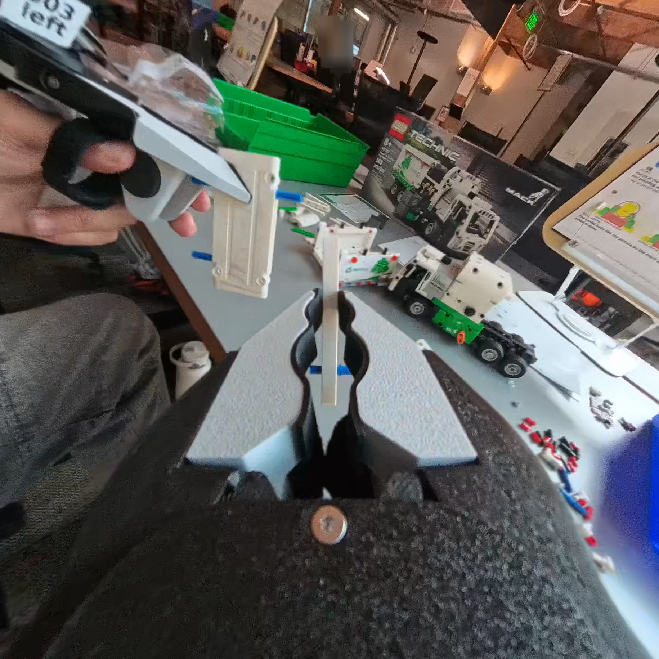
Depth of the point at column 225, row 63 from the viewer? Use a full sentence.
The picture puts the point at column 225, row 63 at a depth of 43.5 in.
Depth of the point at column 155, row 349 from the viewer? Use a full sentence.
The picture puts the point at column 155, row 349 at a depth of 18.4 in.
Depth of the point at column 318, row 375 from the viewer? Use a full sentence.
The picture puts the point at column 318, row 375 at a depth of 10.5 in.
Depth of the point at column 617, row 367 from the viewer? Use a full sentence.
The picture puts the point at column 617, row 367 at a depth of 20.2 in.
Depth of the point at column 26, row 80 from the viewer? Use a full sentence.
The picture puts the point at column 26, row 80 at a depth of 5.6 in.
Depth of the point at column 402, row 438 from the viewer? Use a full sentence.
The picture puts the point at column 402, row 438 at a depth of 2.7 in.
